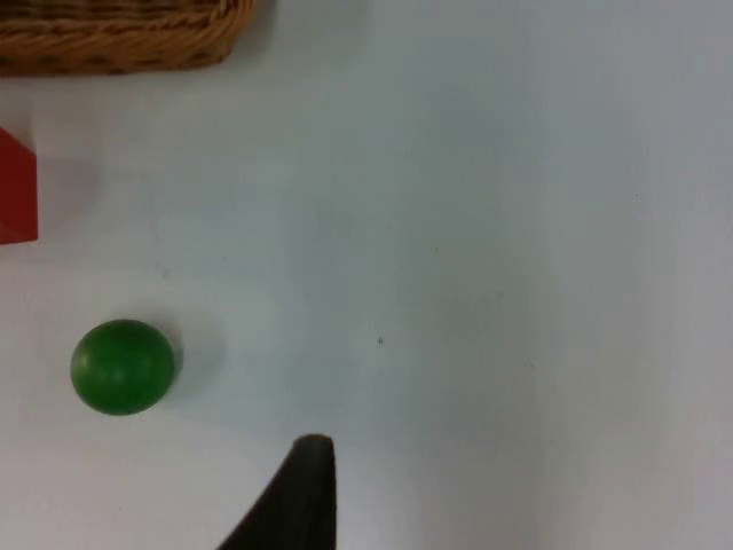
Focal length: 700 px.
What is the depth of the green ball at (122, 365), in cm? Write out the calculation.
Actual size: about 4.4 cm
Edge pixels: (97, 325), (148, 407)
Apparent size = sqrt((148 - 97)^2 + (407 - 325)^2) = 97 px
Depth = focal length * actual size / apparent size = 700 * 4.4 / 97 = 31.8 cm
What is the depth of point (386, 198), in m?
0.367
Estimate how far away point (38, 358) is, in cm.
35.1
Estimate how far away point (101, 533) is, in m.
0.333
